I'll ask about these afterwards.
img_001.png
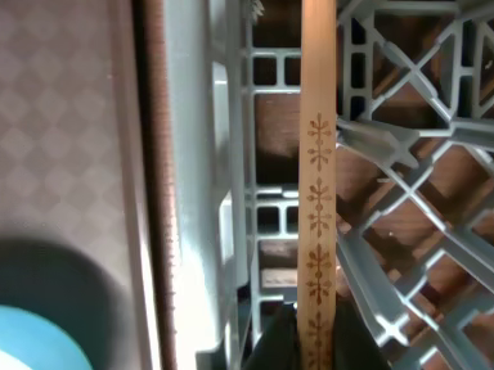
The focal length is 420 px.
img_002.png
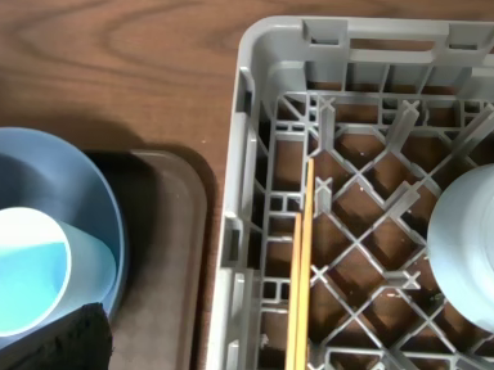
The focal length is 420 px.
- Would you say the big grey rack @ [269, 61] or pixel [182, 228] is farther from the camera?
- Pixel [182, 228].
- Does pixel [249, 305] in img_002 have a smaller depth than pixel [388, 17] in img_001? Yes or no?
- No.
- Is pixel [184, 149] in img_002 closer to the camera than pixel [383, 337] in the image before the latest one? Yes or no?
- No.
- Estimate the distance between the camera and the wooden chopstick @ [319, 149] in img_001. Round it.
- 9cm.
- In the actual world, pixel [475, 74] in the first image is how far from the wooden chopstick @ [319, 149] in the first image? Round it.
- 13cm.
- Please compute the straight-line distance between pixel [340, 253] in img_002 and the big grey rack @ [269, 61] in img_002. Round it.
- 16cm.
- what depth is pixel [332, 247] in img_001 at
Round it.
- 8cm.
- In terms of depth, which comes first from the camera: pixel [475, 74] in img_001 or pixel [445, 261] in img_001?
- Pixel [475, 74] in img_001.
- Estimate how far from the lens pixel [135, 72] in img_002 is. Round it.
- 40cm.
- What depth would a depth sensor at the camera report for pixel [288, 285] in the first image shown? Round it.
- 21cm.
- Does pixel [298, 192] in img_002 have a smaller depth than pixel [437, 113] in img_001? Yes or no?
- No.
